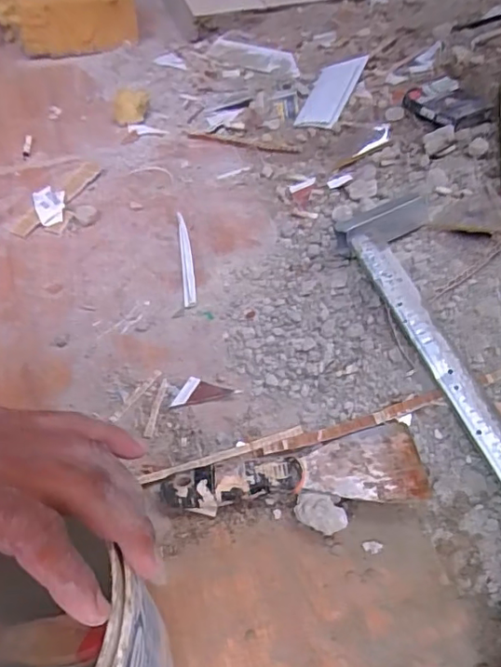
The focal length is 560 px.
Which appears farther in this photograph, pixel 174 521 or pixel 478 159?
pixel 478 159

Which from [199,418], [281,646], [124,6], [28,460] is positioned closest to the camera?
[28,460]

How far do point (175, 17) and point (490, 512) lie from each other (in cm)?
86.2

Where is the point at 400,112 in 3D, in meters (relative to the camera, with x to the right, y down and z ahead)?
(0.190, -0.279, 0.726)

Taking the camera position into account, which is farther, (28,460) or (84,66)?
(84,66)

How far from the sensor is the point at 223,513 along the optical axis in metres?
0.43

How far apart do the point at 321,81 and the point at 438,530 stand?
61.3cm

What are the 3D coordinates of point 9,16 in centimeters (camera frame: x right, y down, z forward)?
(-34.9, -45.9, 84.7)

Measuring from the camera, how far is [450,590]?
39.2 centimetres

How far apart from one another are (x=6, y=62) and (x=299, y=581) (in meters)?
0.84

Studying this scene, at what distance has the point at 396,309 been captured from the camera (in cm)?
49.2

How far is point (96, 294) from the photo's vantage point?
0.58 m

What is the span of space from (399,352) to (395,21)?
0.61 m

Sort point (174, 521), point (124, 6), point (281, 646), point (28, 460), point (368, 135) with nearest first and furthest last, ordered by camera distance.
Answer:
1. point (28, 460)
2. point (281, 646)
3. point (174, 521)
4. point (368, 135)
5. point (124, 6)

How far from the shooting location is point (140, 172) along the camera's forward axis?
0.70 meters

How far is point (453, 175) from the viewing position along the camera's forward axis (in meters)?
0.63

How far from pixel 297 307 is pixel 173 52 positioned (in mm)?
528

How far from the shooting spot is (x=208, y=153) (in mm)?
726

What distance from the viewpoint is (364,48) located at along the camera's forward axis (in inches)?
33.26

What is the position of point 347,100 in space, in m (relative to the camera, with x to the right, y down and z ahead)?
(0.125, -0.299, 0.740)

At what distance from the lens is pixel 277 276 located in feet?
1.92

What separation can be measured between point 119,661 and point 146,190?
0.56m
